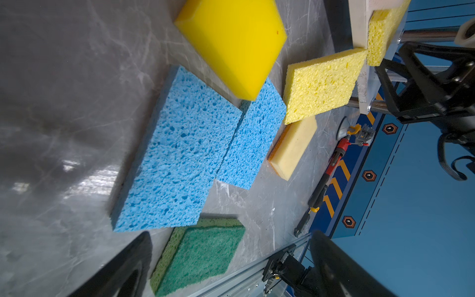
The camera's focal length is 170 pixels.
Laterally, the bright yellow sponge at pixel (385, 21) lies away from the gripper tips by 19 cm right.
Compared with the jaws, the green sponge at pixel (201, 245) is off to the left.
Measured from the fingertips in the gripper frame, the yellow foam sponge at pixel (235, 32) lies 0 cm right, 10 cm up and 8 cm forward.
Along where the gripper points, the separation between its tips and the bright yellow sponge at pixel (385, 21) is 18 cm.
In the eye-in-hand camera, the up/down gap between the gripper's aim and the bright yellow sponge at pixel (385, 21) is 12 cm up.
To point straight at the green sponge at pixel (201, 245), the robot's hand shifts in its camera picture down.
